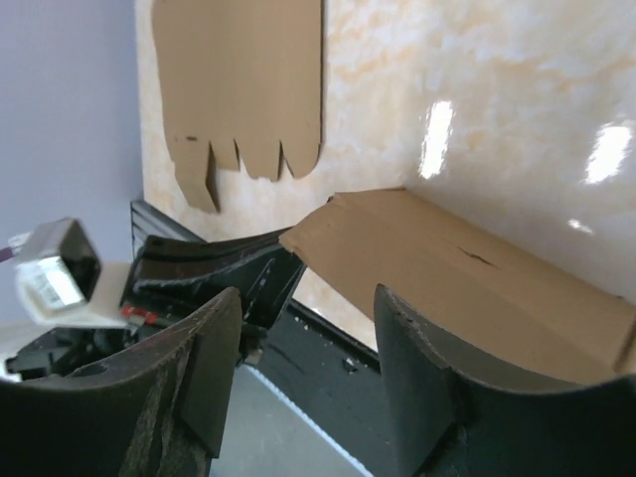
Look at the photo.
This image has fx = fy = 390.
pixel (453, 406) range from camera	68 millimeters
pixel (215, 132) z distance from camera	487 millimeters
closer to viewer pixel (97, 43) vs pixel (366, 258)	Pixel (366, 258)
pixel (68, 359) depth from viewpoint	306 millimeters
line length pixel (453, 406) to pixel (68, 359)	332 millimeters
measured depth of pixel (378, 91)	322 millimeters
